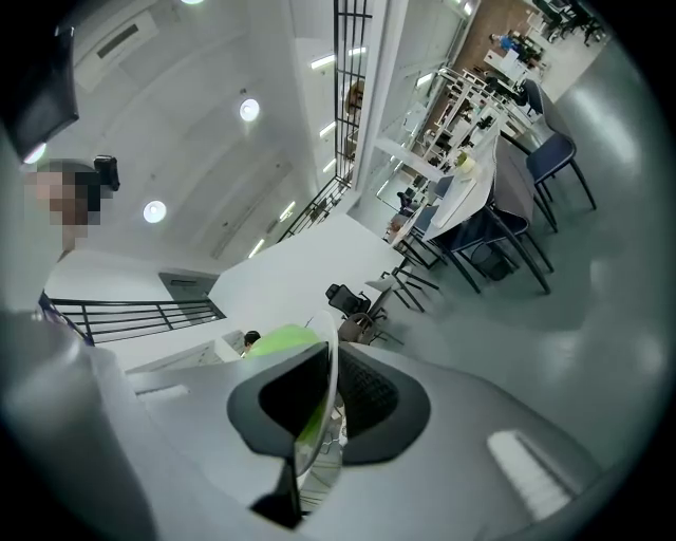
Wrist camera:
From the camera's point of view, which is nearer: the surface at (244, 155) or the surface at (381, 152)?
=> It's the surface at (244, 155).
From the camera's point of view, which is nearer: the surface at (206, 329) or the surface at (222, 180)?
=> It's the surface at (206, 329).
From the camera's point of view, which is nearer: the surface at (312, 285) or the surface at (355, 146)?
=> It's the surface at (312, 285).
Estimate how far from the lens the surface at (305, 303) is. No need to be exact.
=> That's 3.6 m.
